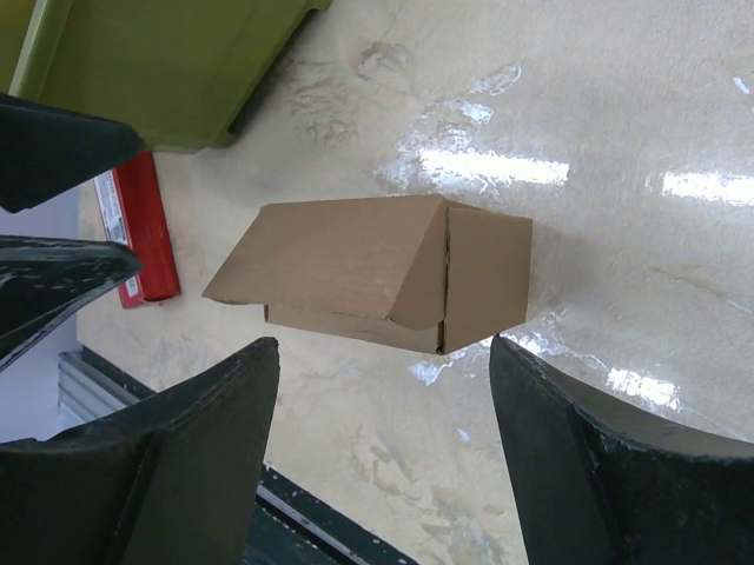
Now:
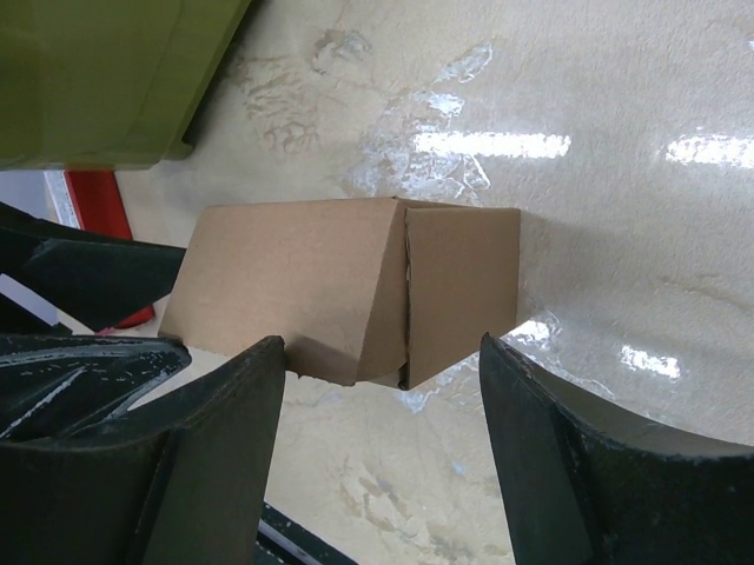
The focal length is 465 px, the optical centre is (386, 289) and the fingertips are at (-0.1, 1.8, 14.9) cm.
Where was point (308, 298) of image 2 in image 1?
[358, 267]
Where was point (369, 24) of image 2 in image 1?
[413, 39]
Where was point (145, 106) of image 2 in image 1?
[204, 96]
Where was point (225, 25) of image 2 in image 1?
[284, 30]
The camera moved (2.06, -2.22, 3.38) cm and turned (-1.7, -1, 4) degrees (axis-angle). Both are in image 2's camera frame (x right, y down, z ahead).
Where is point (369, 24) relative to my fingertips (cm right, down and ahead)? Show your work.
Match in image 1: (413, 39)
Lens distortion: small
Corrected for the turn = (413, 39) rotated by (1.7, 1, -4) degrees = (403, 19)
Parallax in x = 403 - 369 = 34 px
Pixels from centre = 403 - 386 = 17 px
Depth = (focal length * move right - pixels from centre * move ahead) / parallax = (465 * 2.06 - 17 * 3.38) / 34 = (957.9 - 57.46) / 34 = 900.44 / 34 = 26.5 cm
Right of the camera ≈ -1.0 cm
Down from the camera ≈ -15.3 cm
Offset = (right, down, depth) - fingertips = (-1.0, -15.3, 26.5) - (-0.1, 1.8, 14.9) = (-0.9, -17.1, 11.6) cm
Is that point where the fingertips would close? no
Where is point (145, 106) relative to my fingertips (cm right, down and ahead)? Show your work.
Match in image 1: (204, 96)
Lens distortion: small
Corrected for the turn = (204, 96) rotated by (1.7, 1, -4) degrees = (198, 94)
Parallax in x = 198 - 145 = 53 px
Pixels from centre = 198 - 386 = -188 px
Depth = (focal length * move right - pixels from centre * move ahead) / parallax = (465 * 2.06 - (-188) * 3.38) / 53 = (957.9 - (-635.44)) / 53 = 1593.34 / 53 = 30.1 cm
Right of the camera ≈ -15.9 cm
Down from the camera ≈ -12.0 cm
Offset = (right, down, depth) - fingertips = (-15.9, -12.0, 30.1) - (-0.1, 1.8, 14.9) = (-15.8, -13.8, 15.2) cm
Is that point where the fingertips would close? no
